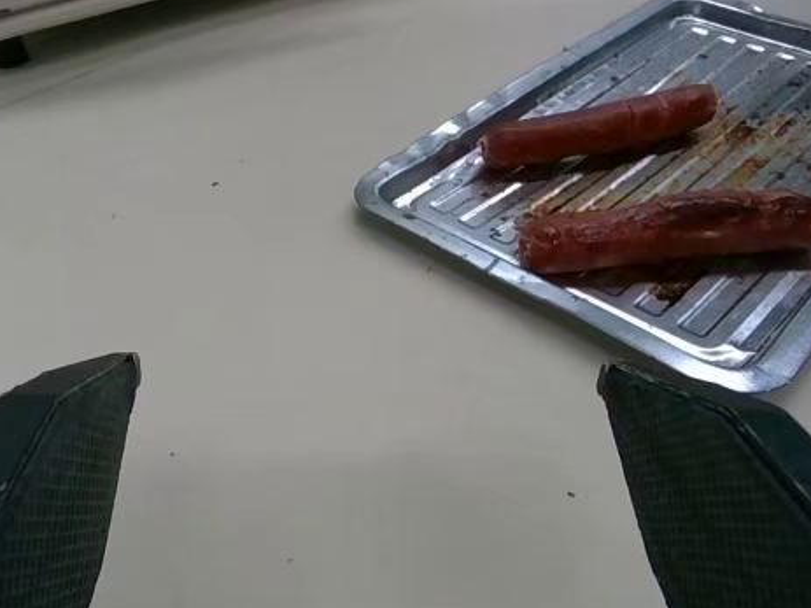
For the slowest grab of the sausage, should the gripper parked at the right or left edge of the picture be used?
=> Left.
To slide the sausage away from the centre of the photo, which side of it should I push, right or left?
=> Left.
